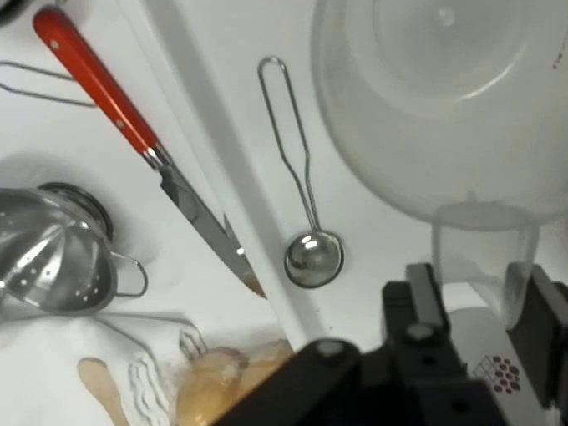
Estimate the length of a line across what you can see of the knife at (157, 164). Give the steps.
True size ≈ 20.4 cm
Edges: (41, 10), (255, 293)
Apparent size = √((255 − 41)² + (293 − 10)²) = 355 px
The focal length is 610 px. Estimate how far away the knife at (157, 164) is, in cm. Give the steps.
Distance from the camera = focal length × true size ÷ apparent size = 610 × 20.4 ÷ 355 = 35.1 cm
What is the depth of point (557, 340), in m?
0.132
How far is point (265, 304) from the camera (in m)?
0.417
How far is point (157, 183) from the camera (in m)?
0.376
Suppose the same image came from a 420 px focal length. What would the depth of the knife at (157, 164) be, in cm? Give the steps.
Distance from the camera = focal length × true size ÷ apparent size = 420 × 20.4 ÷ 355 = 24.1 cm
